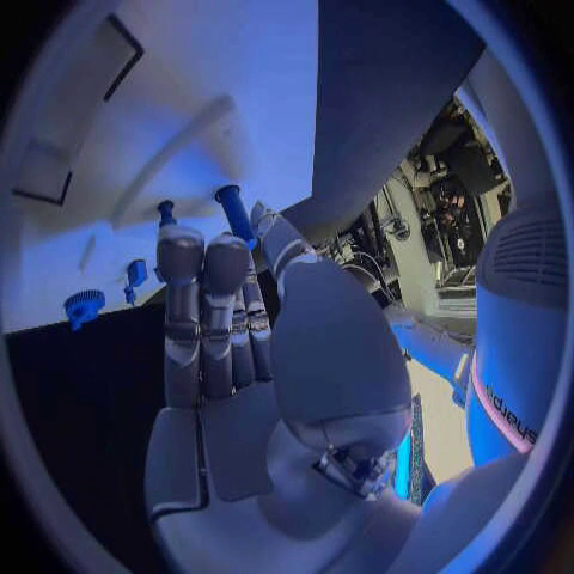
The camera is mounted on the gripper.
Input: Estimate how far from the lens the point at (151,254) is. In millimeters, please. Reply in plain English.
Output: In camera coordinates, the point at (151,254) has a depth of 138 millimeters.
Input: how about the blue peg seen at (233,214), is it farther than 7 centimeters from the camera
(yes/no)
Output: yes
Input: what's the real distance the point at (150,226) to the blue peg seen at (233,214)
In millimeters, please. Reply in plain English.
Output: The vector from the point at (150,226) to the blue peg seen at (233,214) has a length of 75 millimeters.
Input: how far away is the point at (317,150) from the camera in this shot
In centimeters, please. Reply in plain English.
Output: In camera coordinates, the point at (317,150) has a depth of 13.1 centimeters.
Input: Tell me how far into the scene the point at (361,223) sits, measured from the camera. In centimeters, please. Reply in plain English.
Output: In camera coordinates, the point at (361,223) has a depth of 51.2 centimeters.
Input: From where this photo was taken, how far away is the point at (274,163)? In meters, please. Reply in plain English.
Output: The estimated depth of the point at (274,163) from the camera is 0.123 meters.
